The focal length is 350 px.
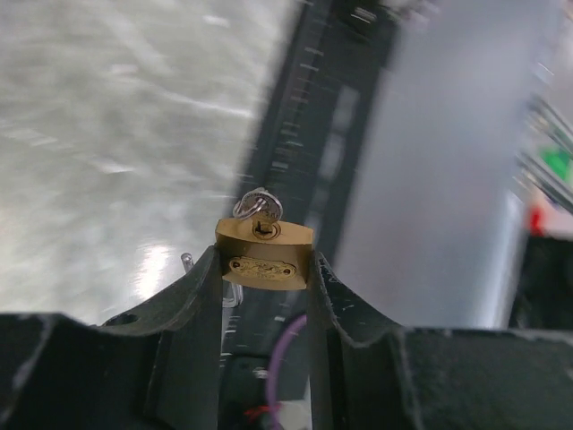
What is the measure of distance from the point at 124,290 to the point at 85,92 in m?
0.176

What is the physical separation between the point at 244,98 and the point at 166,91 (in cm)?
8.0

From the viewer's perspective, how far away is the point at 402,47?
48.2 centimetres

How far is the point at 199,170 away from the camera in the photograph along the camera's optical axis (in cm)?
35.0

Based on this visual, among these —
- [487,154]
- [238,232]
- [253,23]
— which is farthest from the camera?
[487,154]

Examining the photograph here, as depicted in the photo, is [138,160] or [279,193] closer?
[138,160]

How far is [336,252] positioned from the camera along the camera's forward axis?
44.2 cm

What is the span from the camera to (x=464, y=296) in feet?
1.975

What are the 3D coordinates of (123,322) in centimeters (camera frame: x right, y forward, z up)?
(-3.4, 7.4, -2.2)

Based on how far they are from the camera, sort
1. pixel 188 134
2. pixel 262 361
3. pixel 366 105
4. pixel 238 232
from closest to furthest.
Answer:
1. pixel 238 232
2. pixel 188 134
3. pixel 262 361
4. pixel 366 105

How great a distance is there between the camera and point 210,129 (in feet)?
1.158

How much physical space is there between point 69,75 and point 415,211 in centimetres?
45.1

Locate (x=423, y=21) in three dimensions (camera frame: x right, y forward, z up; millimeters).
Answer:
(200, 501, 282)

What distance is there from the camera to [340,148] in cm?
43.6

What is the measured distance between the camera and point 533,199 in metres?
0.712

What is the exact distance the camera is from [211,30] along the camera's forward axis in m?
0.346

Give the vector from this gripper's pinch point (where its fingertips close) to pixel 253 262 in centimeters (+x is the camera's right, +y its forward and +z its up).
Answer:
(-0.6, -1.4, 0.0)

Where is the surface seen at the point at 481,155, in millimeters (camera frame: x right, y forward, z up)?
(339, 602, 107)

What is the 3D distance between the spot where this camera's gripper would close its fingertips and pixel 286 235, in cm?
2.1

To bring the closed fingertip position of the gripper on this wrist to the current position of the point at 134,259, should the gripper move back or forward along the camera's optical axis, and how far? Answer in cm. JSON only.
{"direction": "forward", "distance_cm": 17.4}

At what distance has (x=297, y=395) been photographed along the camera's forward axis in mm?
424

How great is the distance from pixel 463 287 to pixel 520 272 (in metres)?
0.381

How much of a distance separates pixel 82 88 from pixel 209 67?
0.386ft

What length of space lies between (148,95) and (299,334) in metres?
0.307

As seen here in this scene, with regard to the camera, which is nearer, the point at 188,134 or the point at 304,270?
the point at 304,270

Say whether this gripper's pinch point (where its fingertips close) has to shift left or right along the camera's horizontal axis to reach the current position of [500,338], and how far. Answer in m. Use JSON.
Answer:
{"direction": "right", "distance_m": 0.027}

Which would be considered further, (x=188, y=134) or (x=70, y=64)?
(x=188, y=134)
